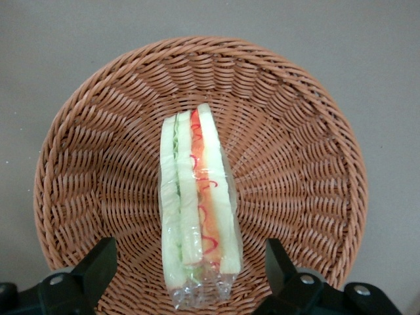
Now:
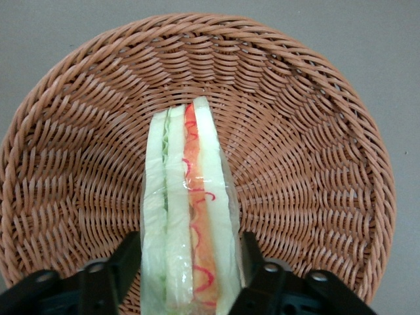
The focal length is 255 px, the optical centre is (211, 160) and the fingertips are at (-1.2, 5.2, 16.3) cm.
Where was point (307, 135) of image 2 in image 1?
[294, 133]
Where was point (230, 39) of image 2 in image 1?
[226, 56]
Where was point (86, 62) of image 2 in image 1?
[110, 78]
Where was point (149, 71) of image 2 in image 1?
[160, 83]
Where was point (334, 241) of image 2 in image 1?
[319, 224]
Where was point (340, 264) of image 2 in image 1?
[324, 242]
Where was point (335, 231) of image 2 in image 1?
[320, 215]
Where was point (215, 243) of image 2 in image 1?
[218, 217]
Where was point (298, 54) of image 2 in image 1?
[283, 68]
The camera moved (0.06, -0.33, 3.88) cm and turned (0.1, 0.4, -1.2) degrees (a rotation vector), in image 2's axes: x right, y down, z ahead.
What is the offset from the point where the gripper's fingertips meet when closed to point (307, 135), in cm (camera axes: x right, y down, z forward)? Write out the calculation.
Match in image 1: (294, 133)
Lens distortion: small
Corrected for the turn = (294, 133) rotated by (-0.1, -0.4, 1.2) degrees = (293, 135)
Shift in x = 293 − 307 = -14 px
Pixels from centre = 293 − 211 = 82 px
Depth = (focal length × move right − pixels from centre × move ahead) ÷ shift = (255 × 0.06 − 82 × 3.88) ÷ (-14) = (15.3 − 318.16) ÷ (-14) = -302.86 ÷ (-14) = 21.6 cm
Right of the camera = (x − centre x) × depth ÷ focal length = (307 − 211) × 21.6 ÷ 255 = 8.1 cm
Down from the camera = (y − centre y) × depth ÷ focal length = (135 − 160) × 21.6 ÷ 255 = -2.1 cm
From the fingertips = (right, down, depth) − fingertips = (8.1, -2.1, 21.6) − (-1.2, 5.2, 16.3) = (9.3, -7.3, 5.3) cm
Between the fingers? no
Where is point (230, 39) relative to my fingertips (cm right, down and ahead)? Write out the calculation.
Match in image 1: (226, 56)
Lens distortion: small
Corrected for the turn = (226, 56) rotated by (-0.1, -0.4, 1.2) degrees = (226, 57)
Shift in y = 57 − 39 = 18 px
Pixels from centre = 57 − 160 = -103 px
Depth = (focal length × move down − pixels from centre × move ahead) ÷ shift = (255 × (-0.33) − (-103) × 3.88) ÷ 18 = (-84.15 − (-399.64)) ÷ 18 = 315.49 ÷ 18 = 17.5 cm
Right of the camera = (x − centre x) × depth ÷ focal length = (230 − 211) × 17.5 ÷ 255 = 1.3 cm
Down from the camera = (y − centre y) × depth ÷ focal length = (39 − 160) × 17.5 ÷ 255 = -8.3 cm
From the fingertips = (right, down, depth) − fingertips = (1.3, -8.3, 17.5) − (-1.2, 5.2, 16.3) = (2.5, -13.5, 1.2) cm
Between the fingers? no
